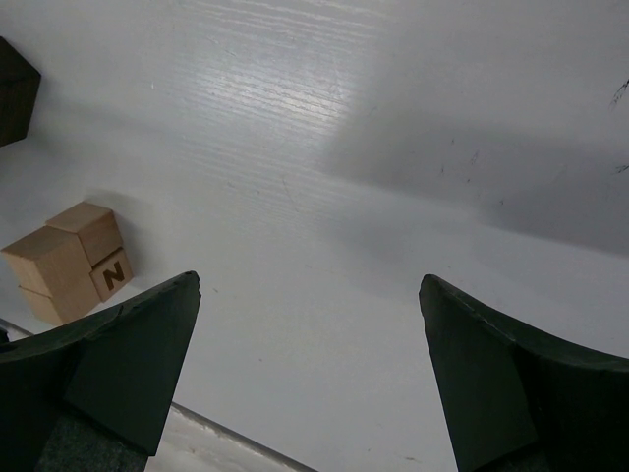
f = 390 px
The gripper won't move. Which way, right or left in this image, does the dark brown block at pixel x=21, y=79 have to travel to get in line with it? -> right
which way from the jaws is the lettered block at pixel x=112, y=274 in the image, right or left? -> left
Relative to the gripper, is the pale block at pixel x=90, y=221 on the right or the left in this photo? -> left
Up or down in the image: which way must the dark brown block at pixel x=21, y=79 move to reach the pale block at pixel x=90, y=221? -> down
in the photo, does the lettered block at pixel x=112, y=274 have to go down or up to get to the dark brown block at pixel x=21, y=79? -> up
